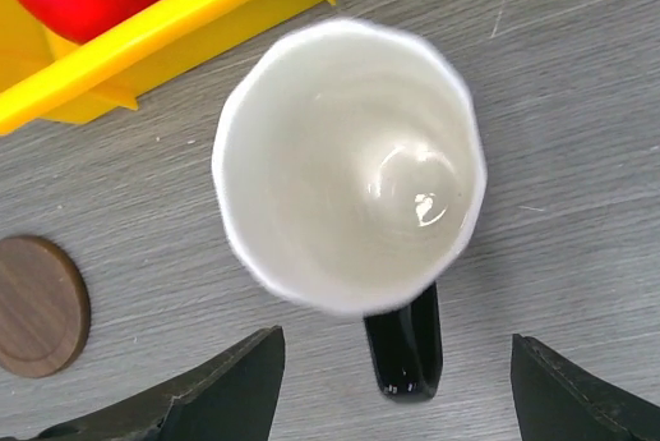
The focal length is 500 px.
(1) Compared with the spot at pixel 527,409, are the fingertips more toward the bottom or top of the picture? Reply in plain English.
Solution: The fingertips are nearer the top of the picture than the spot at pixel 527,409.
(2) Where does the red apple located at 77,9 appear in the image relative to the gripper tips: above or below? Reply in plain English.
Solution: The red apple located at 77,9 appears above the gripper tips in the image.
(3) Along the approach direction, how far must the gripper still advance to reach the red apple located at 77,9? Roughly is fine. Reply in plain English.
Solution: The approach depth from the fingertips to the red apple located at 77,9 is about 16 cm.
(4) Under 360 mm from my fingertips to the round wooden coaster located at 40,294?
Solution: yes
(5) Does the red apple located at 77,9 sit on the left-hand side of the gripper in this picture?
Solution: yes
